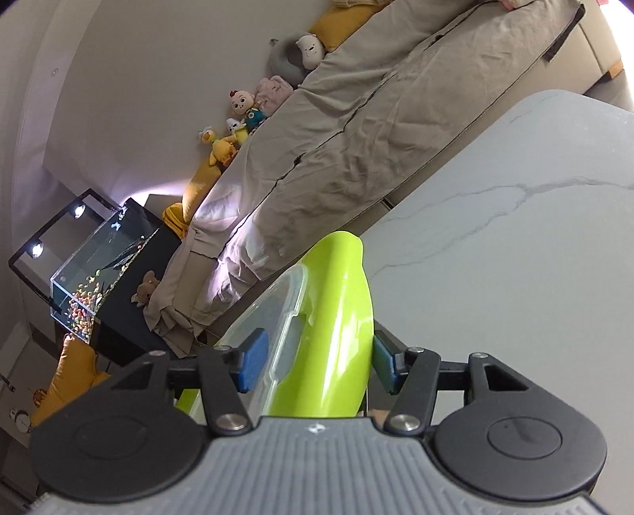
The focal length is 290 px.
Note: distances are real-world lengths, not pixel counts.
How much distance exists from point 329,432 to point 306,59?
160.8 centimetres

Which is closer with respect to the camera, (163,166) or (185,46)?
(185,46)

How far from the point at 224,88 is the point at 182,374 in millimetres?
1789

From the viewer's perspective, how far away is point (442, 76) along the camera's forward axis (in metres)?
0.693

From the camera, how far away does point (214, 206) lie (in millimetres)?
1680

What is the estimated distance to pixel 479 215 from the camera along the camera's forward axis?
345 mm

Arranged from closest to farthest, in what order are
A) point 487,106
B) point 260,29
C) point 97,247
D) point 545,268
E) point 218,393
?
point 218,393 < point 545,268 < point 487,106 < point 260,29 < point 97,247

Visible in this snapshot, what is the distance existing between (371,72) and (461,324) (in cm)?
128.9

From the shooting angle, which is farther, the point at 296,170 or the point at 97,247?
the point at 97,247

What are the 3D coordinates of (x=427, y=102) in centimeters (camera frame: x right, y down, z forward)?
(32.1, -48.0, 72.7)

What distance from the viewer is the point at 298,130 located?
4.508ft

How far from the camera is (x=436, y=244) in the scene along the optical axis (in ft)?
1.268

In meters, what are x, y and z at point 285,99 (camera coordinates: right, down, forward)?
(-0.167, -0.869, 1.361)

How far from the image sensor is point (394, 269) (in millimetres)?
429

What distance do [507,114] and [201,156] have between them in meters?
1.746

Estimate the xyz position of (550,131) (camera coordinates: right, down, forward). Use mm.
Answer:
(338, -195, 294)

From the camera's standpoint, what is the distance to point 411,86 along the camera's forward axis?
30.51 inches

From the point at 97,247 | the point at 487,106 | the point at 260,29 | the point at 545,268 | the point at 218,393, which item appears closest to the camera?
the point at 218,393

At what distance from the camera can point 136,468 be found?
4.0 cm

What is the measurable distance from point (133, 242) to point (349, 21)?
191.7 centimetres

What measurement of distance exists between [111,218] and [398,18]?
217.0 centimetres

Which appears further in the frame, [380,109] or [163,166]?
[163,166]

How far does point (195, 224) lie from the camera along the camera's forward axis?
1759mm
